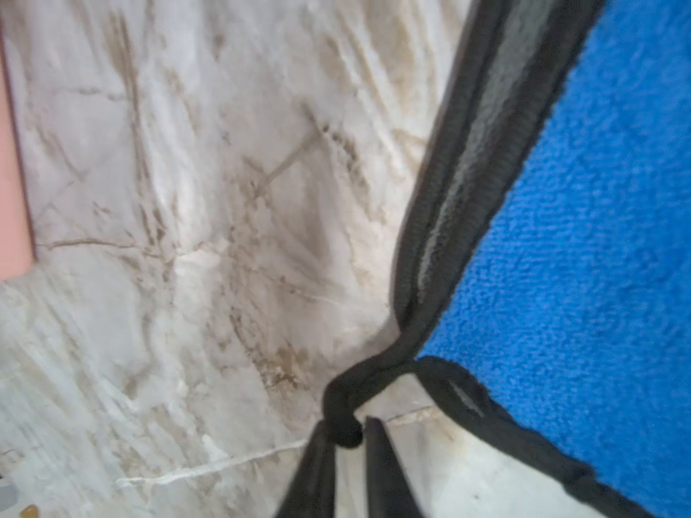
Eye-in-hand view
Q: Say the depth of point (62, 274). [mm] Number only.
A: 160
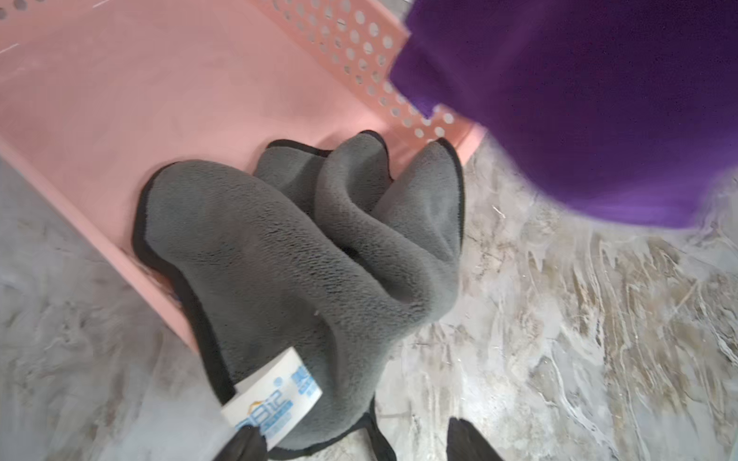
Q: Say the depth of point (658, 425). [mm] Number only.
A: 288
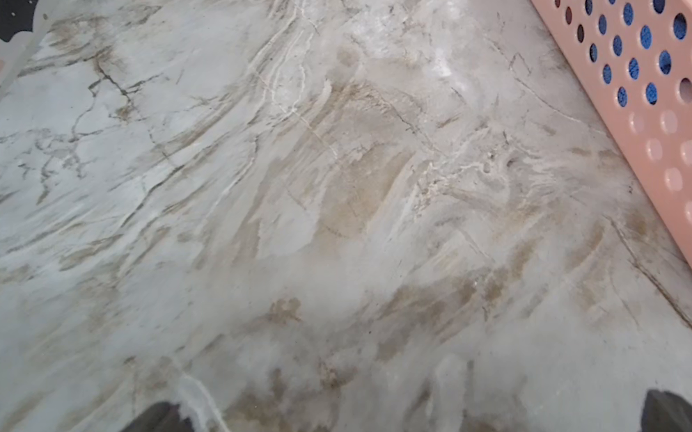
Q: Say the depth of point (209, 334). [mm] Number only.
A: 195
